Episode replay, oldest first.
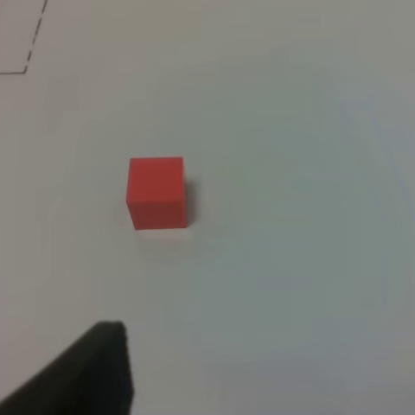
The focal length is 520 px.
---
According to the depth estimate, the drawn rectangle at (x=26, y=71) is 517 millimeters from the camera.
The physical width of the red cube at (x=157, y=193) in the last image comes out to 43 millimeters.
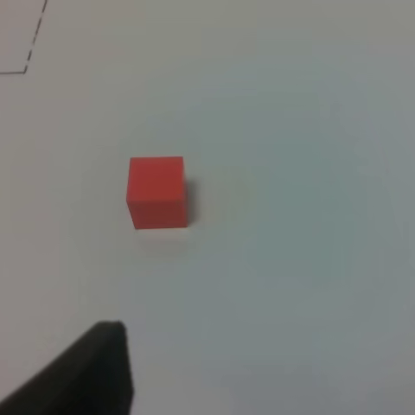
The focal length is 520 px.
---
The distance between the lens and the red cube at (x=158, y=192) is 381 millimeters.
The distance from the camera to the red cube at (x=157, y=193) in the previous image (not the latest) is 381 millimeters.
